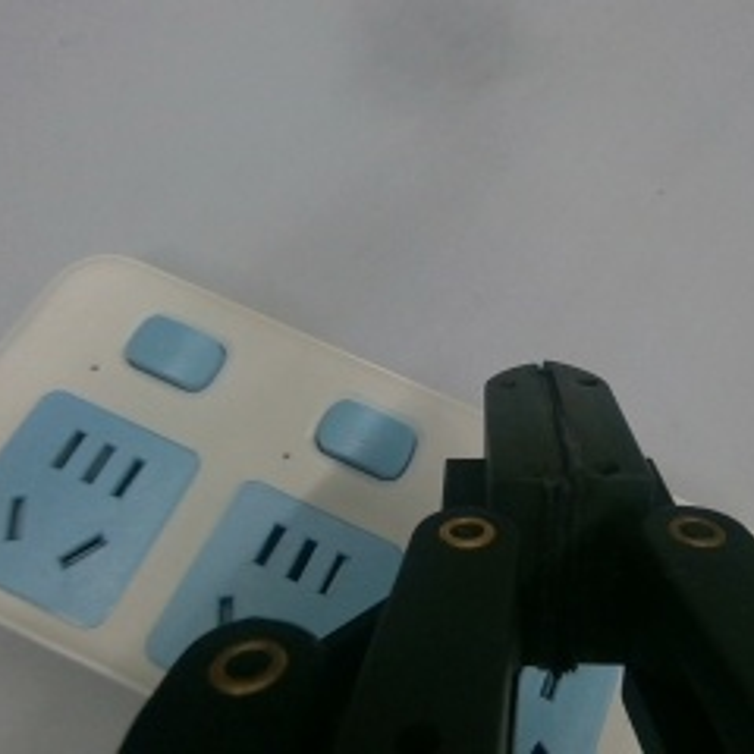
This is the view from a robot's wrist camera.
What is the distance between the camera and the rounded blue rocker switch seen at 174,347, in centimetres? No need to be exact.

Depth: 14cm.

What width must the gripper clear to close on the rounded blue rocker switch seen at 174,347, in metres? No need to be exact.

Somewhere near 0.01m.

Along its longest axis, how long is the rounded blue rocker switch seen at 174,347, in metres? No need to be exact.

About 0.02m.

